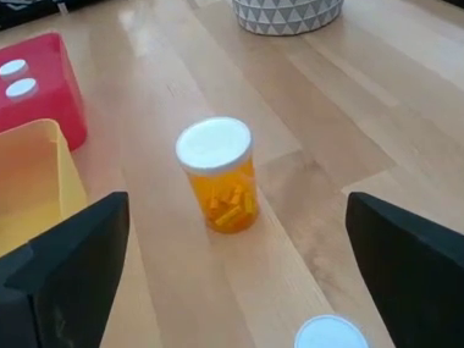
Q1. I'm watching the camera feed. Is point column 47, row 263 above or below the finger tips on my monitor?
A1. Below

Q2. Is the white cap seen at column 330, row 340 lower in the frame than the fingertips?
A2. Yes

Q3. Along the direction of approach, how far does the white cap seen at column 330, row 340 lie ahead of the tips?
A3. 1.0 cm

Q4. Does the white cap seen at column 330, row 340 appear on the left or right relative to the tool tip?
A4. Right

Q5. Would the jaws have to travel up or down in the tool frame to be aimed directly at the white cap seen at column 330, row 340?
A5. Down

